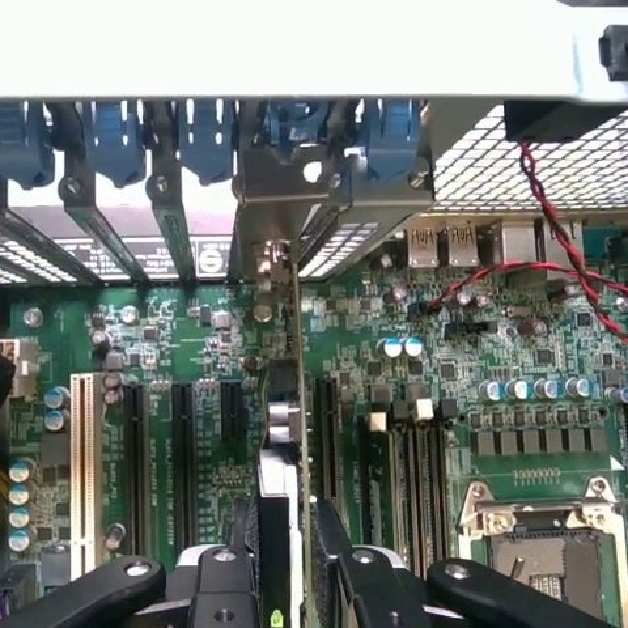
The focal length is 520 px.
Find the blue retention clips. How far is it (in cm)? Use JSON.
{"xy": [113, 138], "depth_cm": 10.6}
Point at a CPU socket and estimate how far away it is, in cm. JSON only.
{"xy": [543, 535], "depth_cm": 22.3}
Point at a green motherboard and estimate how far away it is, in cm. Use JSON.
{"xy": [450, 365], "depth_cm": 23.0}
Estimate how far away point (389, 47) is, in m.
0.08
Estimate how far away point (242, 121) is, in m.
0.11
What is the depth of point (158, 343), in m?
0.23
